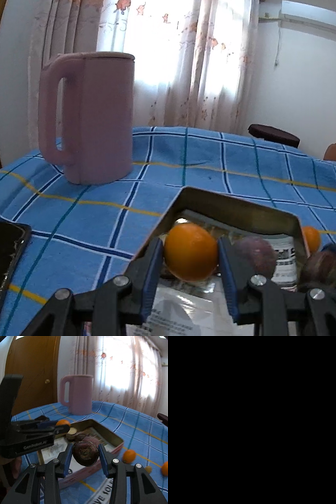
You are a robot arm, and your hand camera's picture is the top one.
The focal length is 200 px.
The estimated depth of the dark fruit at [320, 269] from the camera is 8.2 centimeters.
Pixel [177, 300] sits 14.4 centimeters from the camera.
The depth of the purple fruit at [256, 255] is 14.1 centimeters.
Between the open metal tin at [237, 206] and pixel [113, 284], the one more in the foreground is pixel [113, 284].
In camera coordinates, the pink kettle at [86, 117] has a depth of 27.8 centimeters.
Behind pixel [143, 146], at a greater camera distance, sits pixel [255, 57], by 173.1 centimeters.
